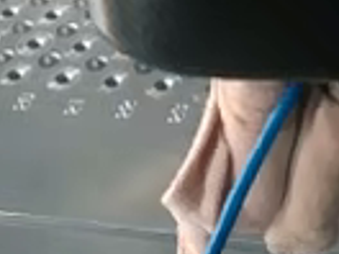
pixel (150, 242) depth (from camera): 23.6 centimetres
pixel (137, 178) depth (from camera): 25.7 centimetres
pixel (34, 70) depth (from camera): 30.9 centimetres
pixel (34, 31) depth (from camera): 32.9 centimetres
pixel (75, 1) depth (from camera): 34.3 centimetres
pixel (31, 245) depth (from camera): 24.3 centimetres
